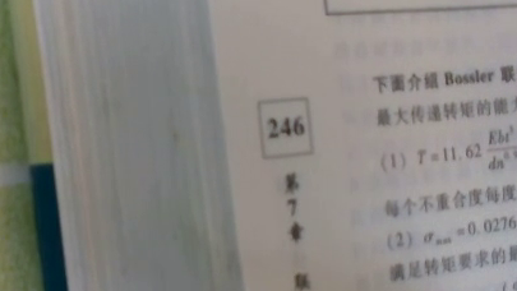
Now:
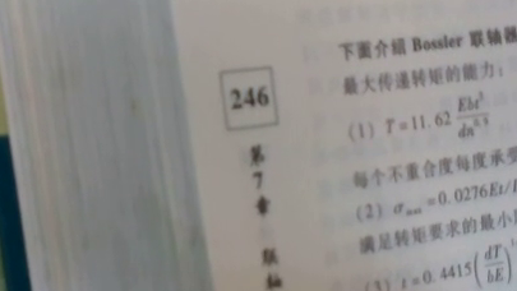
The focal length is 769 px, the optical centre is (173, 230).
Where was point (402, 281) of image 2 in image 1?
out of view
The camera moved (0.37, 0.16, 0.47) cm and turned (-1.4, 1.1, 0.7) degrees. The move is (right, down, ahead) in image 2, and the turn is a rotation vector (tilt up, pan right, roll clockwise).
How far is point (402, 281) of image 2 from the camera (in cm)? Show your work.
Match in image 1: out of view, so can't triangulate
Estimated depth ≈ 12.9 cm
